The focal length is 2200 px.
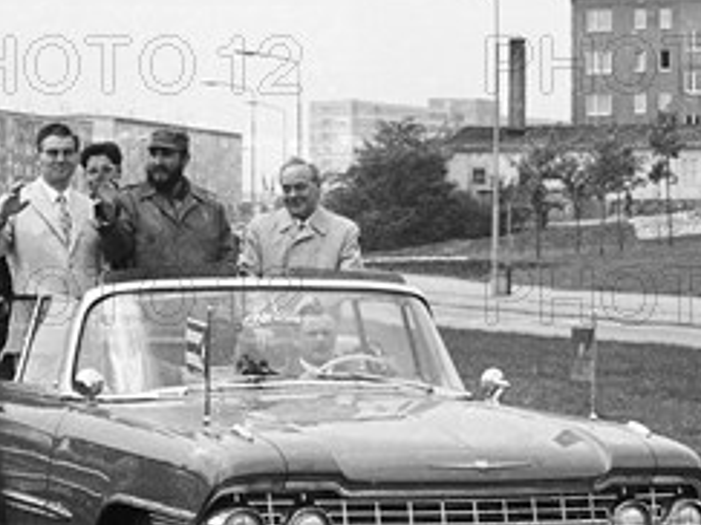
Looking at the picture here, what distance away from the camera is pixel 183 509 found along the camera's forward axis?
6987 mm

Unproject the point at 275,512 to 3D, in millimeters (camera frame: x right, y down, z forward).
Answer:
(-235, 785, 6903)

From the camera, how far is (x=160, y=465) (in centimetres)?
719

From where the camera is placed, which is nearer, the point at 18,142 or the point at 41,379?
the point at 18,142

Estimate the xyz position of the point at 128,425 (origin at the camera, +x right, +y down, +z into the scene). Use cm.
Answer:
(-78, 57, 770)

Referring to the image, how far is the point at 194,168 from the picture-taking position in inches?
465

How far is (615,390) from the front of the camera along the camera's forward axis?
21932mm

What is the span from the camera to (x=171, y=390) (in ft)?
27.1

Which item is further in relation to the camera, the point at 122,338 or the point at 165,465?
the point at 122,338

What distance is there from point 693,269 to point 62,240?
5861cm

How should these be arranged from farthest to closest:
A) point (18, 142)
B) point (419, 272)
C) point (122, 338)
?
point (419, 272) > point (122, 338) > point (18, 142)

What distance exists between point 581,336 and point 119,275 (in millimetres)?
5338

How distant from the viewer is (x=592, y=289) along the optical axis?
6079cm

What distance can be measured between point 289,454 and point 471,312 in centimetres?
4091

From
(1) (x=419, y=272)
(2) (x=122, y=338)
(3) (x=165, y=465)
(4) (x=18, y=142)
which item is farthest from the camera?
(1) (x=419, y=272)

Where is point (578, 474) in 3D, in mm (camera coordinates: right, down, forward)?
(747, 697, 7273)

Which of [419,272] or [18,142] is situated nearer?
[18,142]

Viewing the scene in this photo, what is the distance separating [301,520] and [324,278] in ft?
6.78

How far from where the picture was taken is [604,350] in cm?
2958

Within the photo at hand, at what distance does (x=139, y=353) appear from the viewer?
8417 millimetres

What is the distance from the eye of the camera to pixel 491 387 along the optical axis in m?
8.79

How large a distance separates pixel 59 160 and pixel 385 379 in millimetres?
2123

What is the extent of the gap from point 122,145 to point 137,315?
3.90 m
